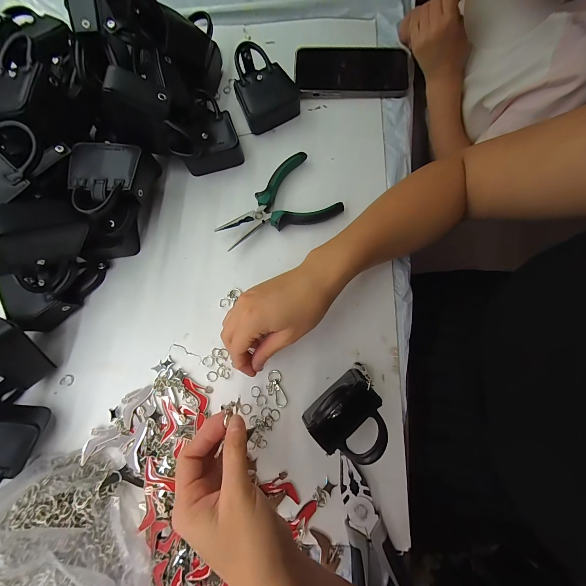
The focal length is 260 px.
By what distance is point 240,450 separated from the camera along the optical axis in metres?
0.209

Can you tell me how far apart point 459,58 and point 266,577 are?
0.556 metres

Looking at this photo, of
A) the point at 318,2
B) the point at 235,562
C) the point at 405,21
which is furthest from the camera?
the point at 318,2

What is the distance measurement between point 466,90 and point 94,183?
0.473m

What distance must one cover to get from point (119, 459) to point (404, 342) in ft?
1.125

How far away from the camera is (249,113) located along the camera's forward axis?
347mm

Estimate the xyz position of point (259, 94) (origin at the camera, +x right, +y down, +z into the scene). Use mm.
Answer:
(-44, -262, 349)

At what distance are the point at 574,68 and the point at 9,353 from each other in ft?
2.077

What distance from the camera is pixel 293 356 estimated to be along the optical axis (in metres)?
0.310

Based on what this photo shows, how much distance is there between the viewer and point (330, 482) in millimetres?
280

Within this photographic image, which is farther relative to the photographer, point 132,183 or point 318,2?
point 318,2

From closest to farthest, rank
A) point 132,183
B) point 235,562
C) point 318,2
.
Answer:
point 235,562, point 132,183, point 318,2

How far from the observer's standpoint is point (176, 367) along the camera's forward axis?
31.0cm

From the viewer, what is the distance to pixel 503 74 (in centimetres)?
31.5

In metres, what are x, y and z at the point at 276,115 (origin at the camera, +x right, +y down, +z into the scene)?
(-0.023, -0.244, 0.363)

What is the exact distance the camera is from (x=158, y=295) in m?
0.332

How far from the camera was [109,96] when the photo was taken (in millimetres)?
265

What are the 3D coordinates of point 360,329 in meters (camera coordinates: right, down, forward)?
(0.080, 0.043, 0.313)

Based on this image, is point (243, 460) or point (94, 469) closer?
point (243, 460)

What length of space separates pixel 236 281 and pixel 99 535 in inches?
11.60

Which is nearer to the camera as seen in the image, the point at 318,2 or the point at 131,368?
the point at 131,368

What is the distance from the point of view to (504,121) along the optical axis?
1.069ft

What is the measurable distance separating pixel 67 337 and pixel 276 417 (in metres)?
0.274
